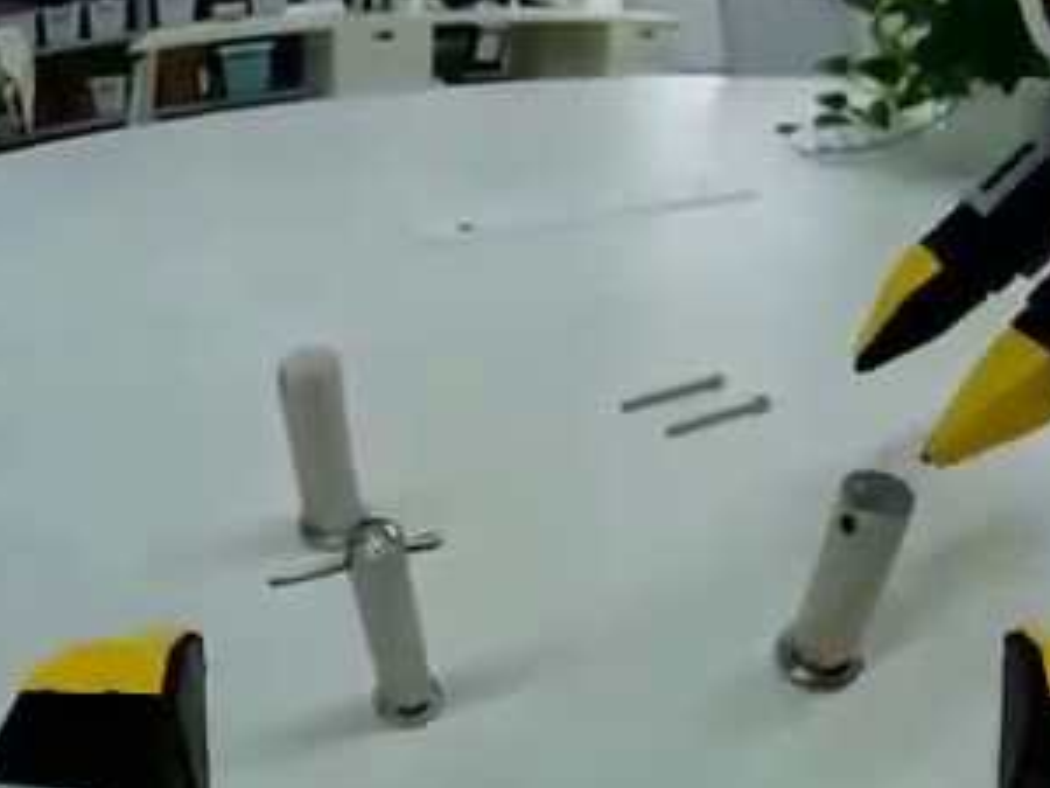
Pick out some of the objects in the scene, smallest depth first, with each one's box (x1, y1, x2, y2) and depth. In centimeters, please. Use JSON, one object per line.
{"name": "white storage bin", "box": [38, 4, 84, 49], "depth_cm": 351.3}
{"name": "white storage bin", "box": [88, 74, 130, 119], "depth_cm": 380.0}

